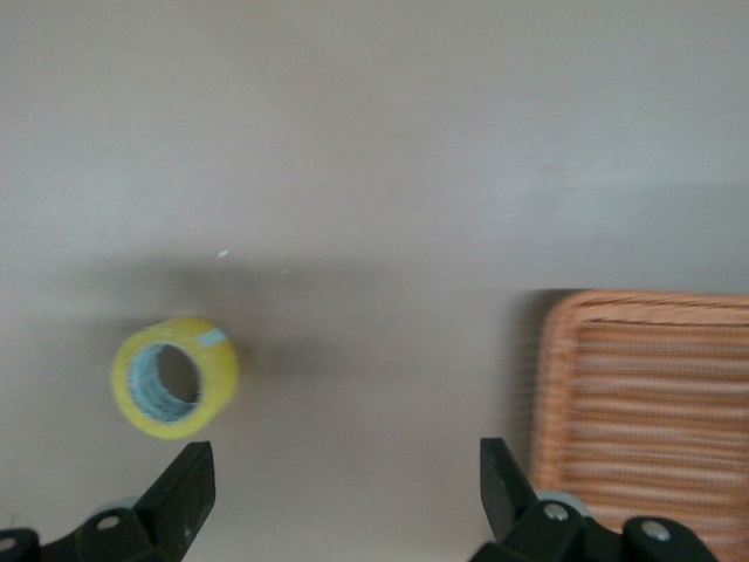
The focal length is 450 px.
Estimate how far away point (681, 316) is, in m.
0.39
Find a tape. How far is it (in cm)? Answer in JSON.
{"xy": [167, 416], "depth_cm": 42.7}
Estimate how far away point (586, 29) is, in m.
0.39
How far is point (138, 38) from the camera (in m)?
0.42
